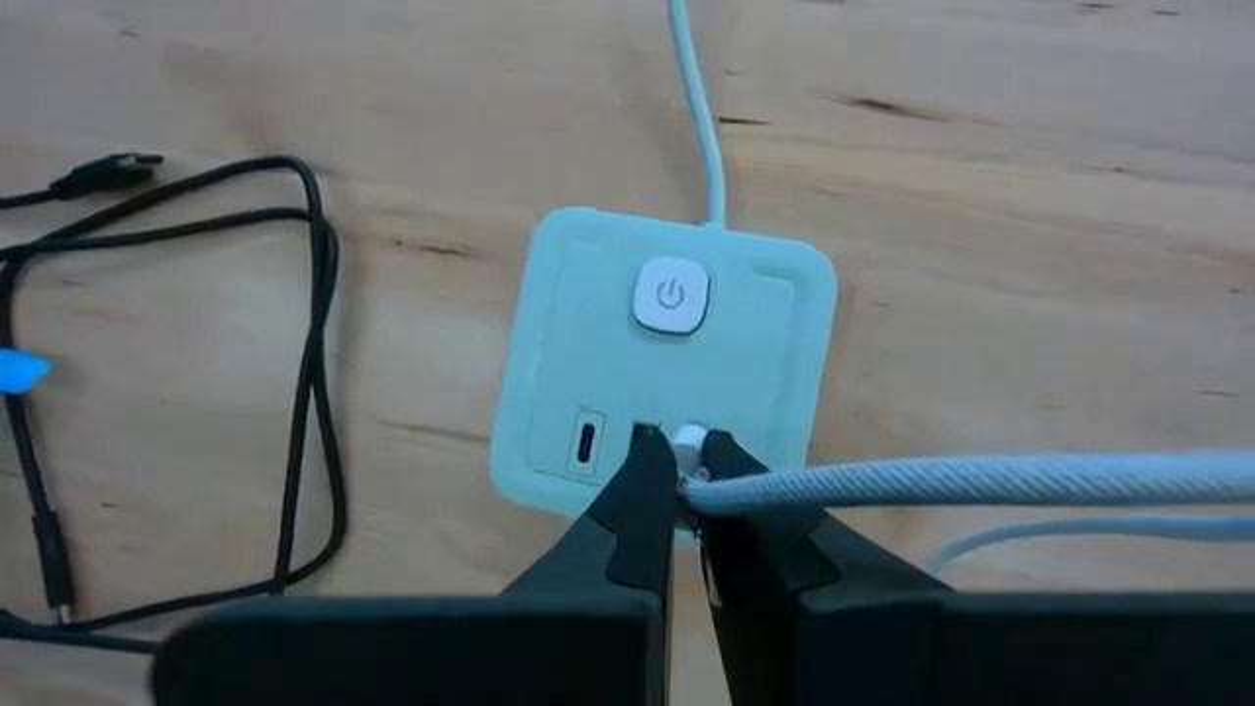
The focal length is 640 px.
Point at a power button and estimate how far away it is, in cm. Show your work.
Position in the image: (671, 301)
Edge pixels: (663, 333), (678, 260)
Size in the image = √((678 - 663)² + (333 - 260)²) = 75 px
Physical size ≈ 1.5 cm
Distance = focal length · physical size / size in the image = 640 · 1.5 / 75 = 12.8 cm
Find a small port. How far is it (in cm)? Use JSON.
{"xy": [585, 442], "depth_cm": 13.5}
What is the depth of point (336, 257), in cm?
23.7
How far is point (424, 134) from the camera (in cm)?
23.6
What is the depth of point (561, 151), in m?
0.227
